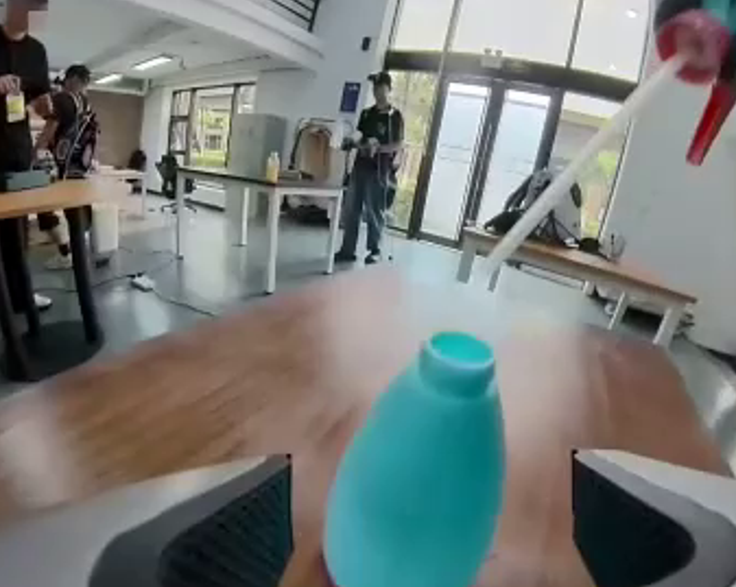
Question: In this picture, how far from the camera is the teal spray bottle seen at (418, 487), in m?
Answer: About 0.096 m from the camera.

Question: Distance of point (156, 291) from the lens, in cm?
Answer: Roughly 209.1 cm from the viewpoint.

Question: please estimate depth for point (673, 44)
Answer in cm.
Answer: Around 7.6 cm.

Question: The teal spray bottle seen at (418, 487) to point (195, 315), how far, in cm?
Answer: Roughly 205.4 cm.

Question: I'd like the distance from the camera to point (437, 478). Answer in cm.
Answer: It's roughly 9.4 cm from the lens.

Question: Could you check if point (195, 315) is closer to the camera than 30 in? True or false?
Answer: false

